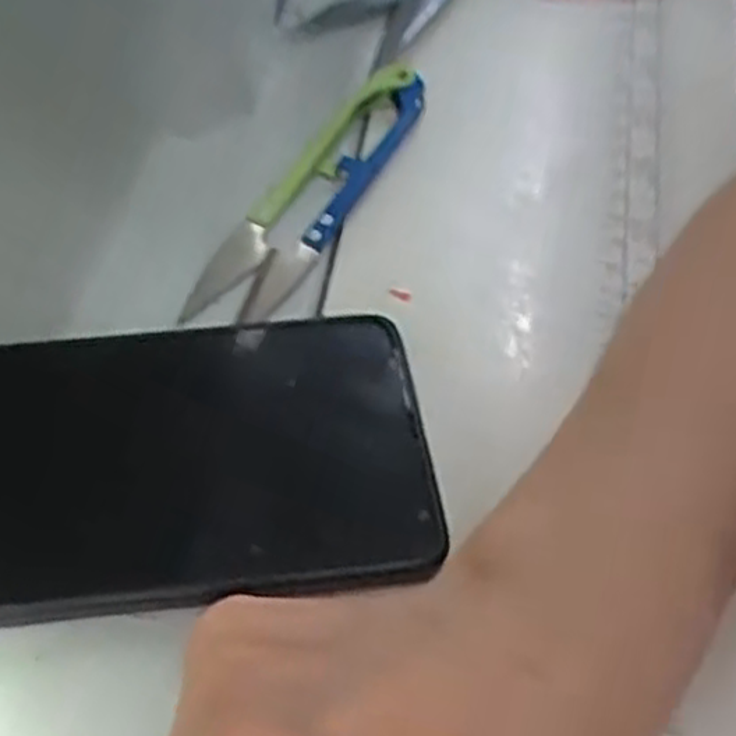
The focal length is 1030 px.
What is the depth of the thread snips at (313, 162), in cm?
31.9
